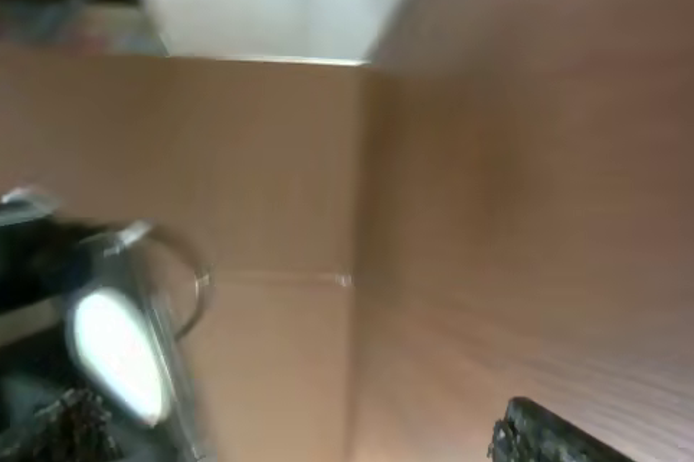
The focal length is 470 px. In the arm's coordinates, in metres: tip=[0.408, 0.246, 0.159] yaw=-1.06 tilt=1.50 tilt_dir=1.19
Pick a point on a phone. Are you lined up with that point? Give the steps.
Phone: pixel (123, 354)
Where the gripper would land, going straight down: right of the image
Gap right in the image ≈ -0.076 m
Gap up in the image ≈ 0.028 m
Image right, in the arm's axes = (cos(yaw), sin(yaw)) = (cos(-1.06), sin(-1.06)) = (0.489, -0.872)
Image up, in the arm's axes = (-sin(yaw), cos(yaw)) = (0.872, 0.489)
Move = gap right × image right + gap up × image up = -0.076 × (0.489, -0.872) + 0.028 × (0.872, 0.489) = (-0.013, 0.080) m
Goal = tip + move = (0.408, 0.246) + (-0.013, 0.080) = (0.395, 0.326) m
Distance to move = √((-0.013)² + 0.080²) = 0.081 m
Lined up (within 0.02 m)? 0.081 ≥ 0.02, so no
